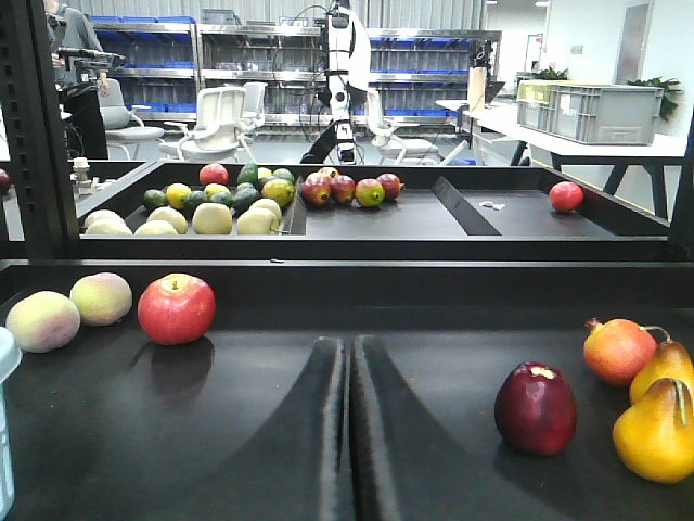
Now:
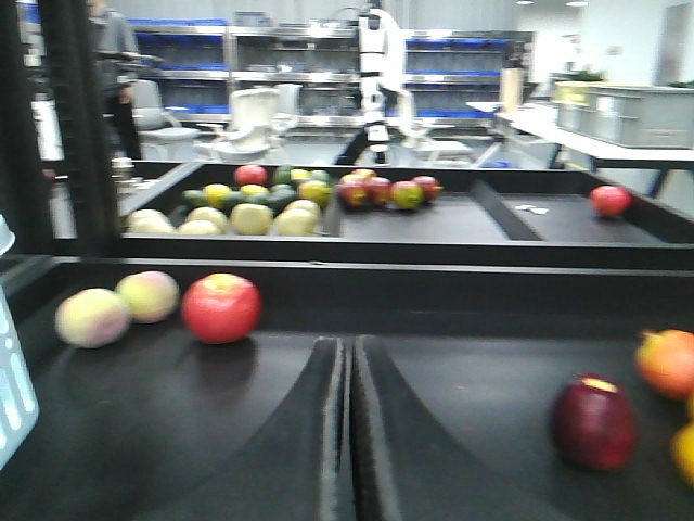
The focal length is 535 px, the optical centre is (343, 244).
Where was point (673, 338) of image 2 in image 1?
[617, 326]
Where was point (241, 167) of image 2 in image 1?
[204, 166]
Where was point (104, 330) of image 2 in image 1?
[53, 334]
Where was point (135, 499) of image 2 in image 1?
[82, 502]
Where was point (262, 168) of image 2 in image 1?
[225, 167]
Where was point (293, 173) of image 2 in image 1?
[258, 171]
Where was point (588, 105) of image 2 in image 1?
[548, 103]
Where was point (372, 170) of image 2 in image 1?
[336, 169]
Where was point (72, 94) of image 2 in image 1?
[19, 92]
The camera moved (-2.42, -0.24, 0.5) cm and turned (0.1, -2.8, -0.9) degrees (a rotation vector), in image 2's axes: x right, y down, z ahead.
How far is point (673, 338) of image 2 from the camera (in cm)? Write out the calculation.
Match in image 1: (617, 326)
Lens distortion: small
With the camera's turn undone = (617, 326) rotated by (-0.1, 2.8, 0.9) degrees = (650, 334)
Shift in x = 650 - 673 = -23 px
Pixels from centre = 650 - 343 = 307 px
Depth = (focal length * move right - pixels from centre * move ahead) / shift = (535 * (-2.42) - 307 * 0.5) / (-23) = (-1294.7 - 153.5) / (-23) = -1448.2 / (-23) = 63.0 cm
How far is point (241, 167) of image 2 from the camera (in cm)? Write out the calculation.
Match in image 1: (204, 166)
Lens distortion: small
With the camera's turn undone = (204, 166) rotated by (-0.1, 2.8, 0.9) degrees = (233, 166)
Shift in x = 233 - 241 = -8 px, too small to triangulate
Depth ≈ 156.1 cm
